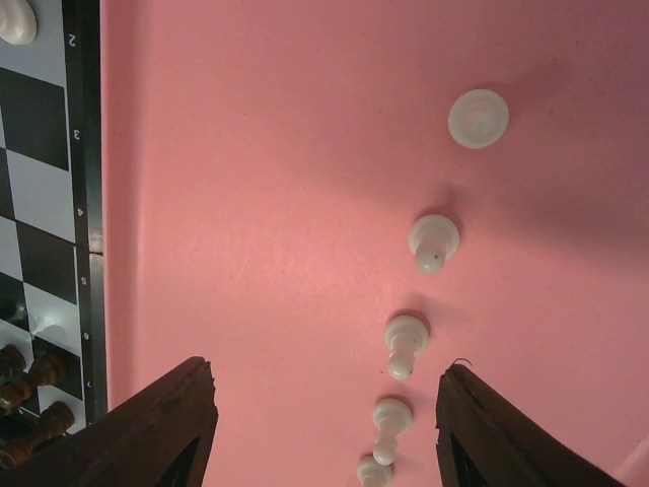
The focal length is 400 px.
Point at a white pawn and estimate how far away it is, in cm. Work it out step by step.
Pixel: (392, 416)
Edge pixels: (392, 399), (392, 462)
Apparent span = 462 - 399 = 63 px
Real span ≈ 2.3 cm
Depth = focal length · real span / apparent span = 400 · 2.3 / 63 = 14.6 cm
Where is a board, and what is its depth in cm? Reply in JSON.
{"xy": [51, 127], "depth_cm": 14.7}
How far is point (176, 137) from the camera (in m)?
0.146
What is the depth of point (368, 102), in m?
0.122
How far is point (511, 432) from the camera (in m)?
0.060
